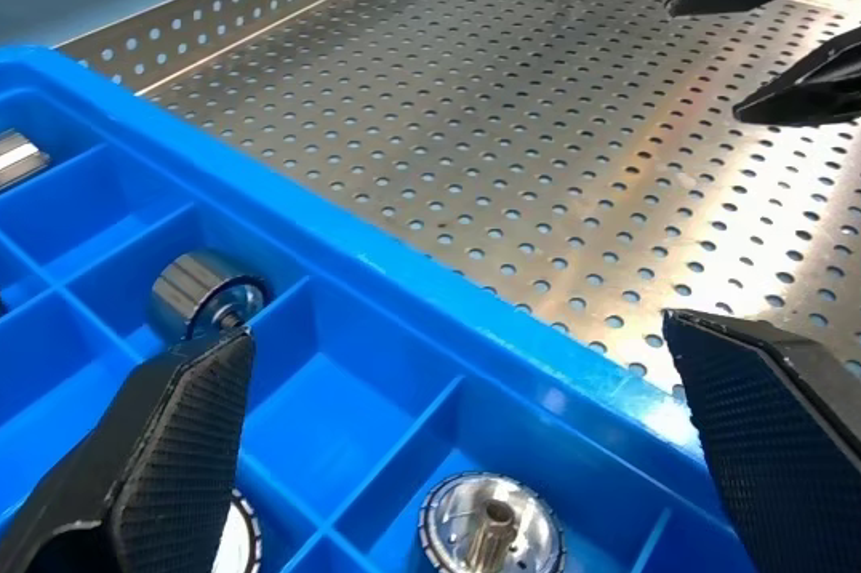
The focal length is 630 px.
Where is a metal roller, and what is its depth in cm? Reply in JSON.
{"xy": [488, 549], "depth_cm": 13.8}
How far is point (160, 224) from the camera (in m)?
0.21
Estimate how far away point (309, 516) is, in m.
0.14
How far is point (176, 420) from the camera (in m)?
0.07
